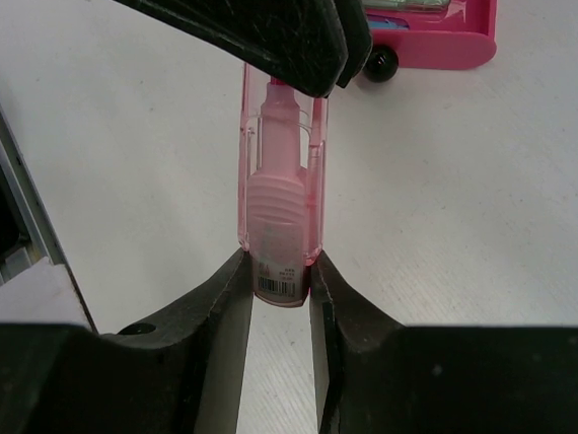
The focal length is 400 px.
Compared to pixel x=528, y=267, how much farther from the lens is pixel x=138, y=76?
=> 109 mm
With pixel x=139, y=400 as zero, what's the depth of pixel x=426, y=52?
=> 270 mm
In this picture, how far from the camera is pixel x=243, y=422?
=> 298 mm
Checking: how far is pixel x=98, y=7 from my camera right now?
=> 433 mm
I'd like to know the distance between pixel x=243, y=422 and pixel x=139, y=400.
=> 279 mm
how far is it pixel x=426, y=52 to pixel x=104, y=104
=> 307 mm
